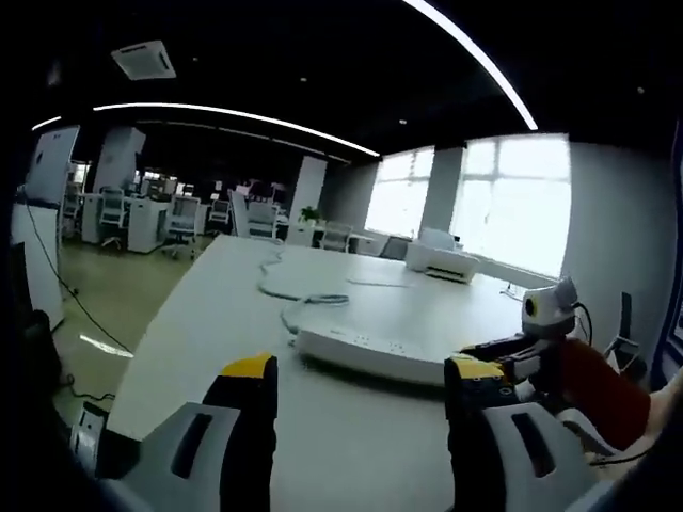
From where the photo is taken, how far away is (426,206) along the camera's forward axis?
3510 millimetres

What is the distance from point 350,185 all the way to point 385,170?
1395 mm

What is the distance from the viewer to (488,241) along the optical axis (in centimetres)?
252.7

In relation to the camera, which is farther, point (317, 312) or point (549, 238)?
point (549, 238)

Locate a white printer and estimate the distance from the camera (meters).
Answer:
(443, 262), 1.199 meters

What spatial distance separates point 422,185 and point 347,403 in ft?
13.025

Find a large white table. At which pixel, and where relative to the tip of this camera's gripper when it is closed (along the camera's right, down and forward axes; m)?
(352, 428), offset (-0.001, 0.093, 0.023)

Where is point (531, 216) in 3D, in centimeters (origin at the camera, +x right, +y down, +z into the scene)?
(205.8, -48.0, 200.9)

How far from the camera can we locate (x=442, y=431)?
0.148 metres

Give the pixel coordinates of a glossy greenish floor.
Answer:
[118,288]

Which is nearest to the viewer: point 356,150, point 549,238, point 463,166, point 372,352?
point 372,352

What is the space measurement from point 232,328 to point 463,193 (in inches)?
131.28

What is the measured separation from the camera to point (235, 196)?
48.01 inches

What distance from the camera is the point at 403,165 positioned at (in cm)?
416.9

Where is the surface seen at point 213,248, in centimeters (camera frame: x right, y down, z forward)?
(-48.1, -3.0, 64.5)

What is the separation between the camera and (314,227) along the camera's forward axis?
3.448m

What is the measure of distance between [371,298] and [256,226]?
2.820 m

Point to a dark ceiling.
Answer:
(321, 64)

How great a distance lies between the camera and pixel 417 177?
382.0 centimetres

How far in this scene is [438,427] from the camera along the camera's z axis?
0.506 feet

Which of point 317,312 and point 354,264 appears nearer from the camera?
point 317,312
